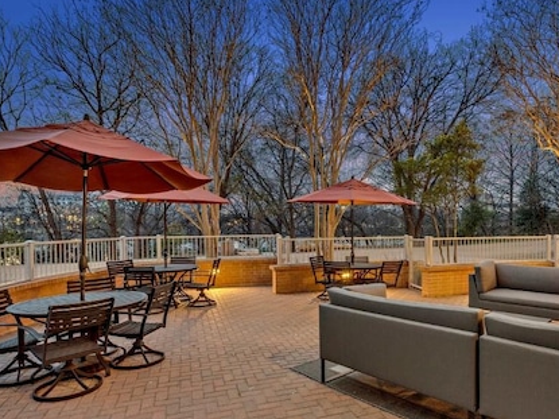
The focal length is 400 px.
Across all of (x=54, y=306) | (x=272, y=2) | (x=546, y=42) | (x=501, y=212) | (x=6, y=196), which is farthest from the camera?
(x=501, y=212)

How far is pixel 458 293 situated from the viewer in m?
8.02

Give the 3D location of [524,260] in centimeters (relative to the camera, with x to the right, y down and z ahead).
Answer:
(578, 120, 859)

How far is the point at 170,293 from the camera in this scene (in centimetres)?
470

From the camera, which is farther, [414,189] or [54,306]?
[414,189]

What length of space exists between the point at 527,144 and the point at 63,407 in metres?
19.9

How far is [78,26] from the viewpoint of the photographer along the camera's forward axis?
1306cm

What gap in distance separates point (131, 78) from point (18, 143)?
9.75 metres

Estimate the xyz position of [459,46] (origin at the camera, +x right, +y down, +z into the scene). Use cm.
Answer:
(733, -656, 1557)

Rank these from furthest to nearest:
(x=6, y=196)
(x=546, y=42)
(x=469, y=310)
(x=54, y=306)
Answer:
(x=6, y=196)
(x=546, y=42)
(x=54, y=306)
(x=469, y=310)

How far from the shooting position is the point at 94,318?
3792 millimetres

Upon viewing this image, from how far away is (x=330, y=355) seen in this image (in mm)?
3656

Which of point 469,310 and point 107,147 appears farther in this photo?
point 107,147

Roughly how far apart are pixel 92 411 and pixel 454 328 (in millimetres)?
2950

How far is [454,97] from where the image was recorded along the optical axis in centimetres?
1602

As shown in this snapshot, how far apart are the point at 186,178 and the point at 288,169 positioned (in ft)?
44.1

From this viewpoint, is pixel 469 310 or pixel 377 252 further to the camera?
pixel 377 252

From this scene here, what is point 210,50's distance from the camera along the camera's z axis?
11.0 metres

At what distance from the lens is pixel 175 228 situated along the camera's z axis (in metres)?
19.6

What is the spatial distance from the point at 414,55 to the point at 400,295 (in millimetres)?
11066

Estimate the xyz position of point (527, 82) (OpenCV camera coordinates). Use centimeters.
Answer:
(624, -318, 942)

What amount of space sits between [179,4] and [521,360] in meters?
11.1

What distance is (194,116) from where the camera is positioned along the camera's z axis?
36.6 feet
